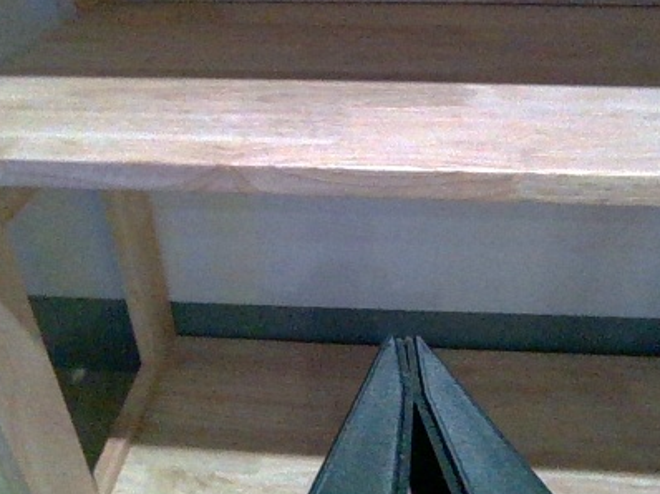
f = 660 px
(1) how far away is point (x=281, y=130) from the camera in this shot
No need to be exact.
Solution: 35 cm
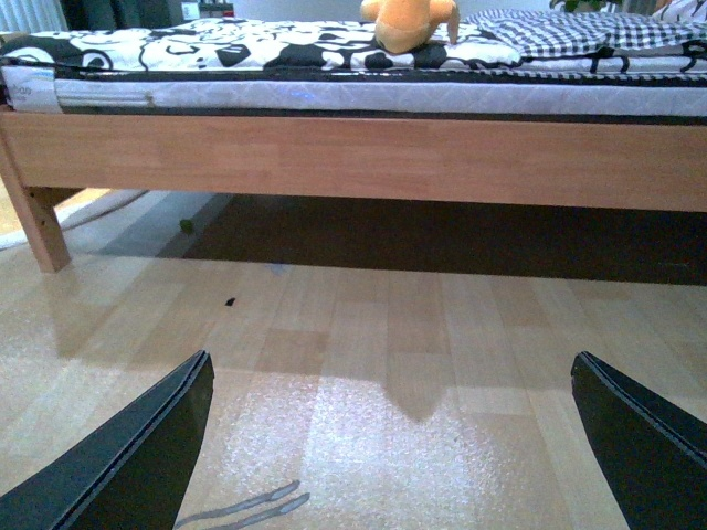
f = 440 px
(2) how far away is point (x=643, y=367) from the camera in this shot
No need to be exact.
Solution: 85 cm
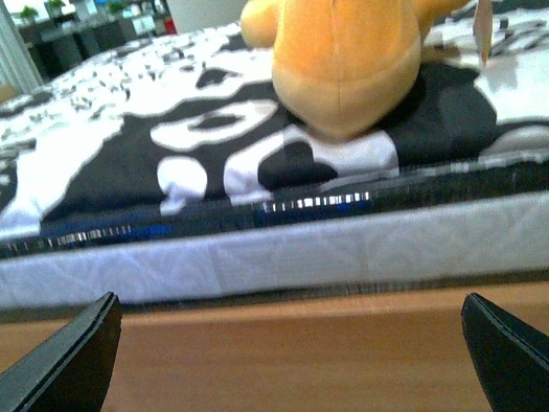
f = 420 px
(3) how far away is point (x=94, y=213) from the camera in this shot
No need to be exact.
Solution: 33 cm
